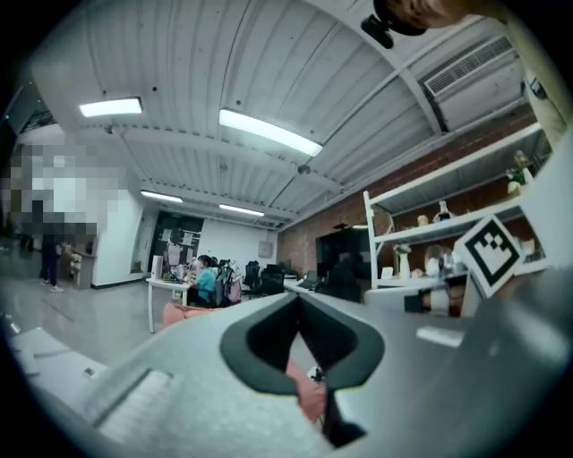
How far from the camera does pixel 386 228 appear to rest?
5.594 feet

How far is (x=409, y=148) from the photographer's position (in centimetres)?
153.4

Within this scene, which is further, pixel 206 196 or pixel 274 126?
pixel 206 196

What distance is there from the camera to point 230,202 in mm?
3514

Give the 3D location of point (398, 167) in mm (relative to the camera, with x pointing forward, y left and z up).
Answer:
(1591, -1549, 861)

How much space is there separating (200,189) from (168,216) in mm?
2105

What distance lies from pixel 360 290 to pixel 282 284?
1669 millimetres

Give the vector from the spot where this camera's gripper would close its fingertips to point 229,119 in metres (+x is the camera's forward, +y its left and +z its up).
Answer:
(0.963, 0.644, 1.129)

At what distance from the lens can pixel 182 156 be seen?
193.0 cm

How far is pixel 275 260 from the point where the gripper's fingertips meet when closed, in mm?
5155

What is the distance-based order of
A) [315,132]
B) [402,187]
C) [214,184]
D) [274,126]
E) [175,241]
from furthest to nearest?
1. [175,241]
2. [214,184]
3. [315,132]
4. [274,126]
5. [402,187]

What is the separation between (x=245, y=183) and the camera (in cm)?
288.5

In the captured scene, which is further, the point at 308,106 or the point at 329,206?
the point at 329,206

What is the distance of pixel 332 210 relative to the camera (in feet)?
9.369

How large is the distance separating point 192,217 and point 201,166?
8.556ft

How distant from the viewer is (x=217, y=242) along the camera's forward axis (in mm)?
4198

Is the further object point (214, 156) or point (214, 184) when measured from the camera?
point (214, 184)

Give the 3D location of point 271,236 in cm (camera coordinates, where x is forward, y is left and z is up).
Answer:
(513.2, 81.7, -39.7)

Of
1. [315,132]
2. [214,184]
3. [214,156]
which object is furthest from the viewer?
[214,184]

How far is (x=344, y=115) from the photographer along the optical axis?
51.74 inches

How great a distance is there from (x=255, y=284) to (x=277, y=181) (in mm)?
2531

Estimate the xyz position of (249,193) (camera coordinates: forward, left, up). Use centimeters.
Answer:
(331.0, 111.5, 83.7)

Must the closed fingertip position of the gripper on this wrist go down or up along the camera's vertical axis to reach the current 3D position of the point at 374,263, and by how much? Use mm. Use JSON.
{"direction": "down", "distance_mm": 314}

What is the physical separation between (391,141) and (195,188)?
4240mm

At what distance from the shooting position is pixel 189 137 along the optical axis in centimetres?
149.2

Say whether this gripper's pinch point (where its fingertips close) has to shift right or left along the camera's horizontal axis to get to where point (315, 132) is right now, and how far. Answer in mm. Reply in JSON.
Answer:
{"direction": "right", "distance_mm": 297}

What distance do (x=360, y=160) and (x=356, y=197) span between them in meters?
0.650
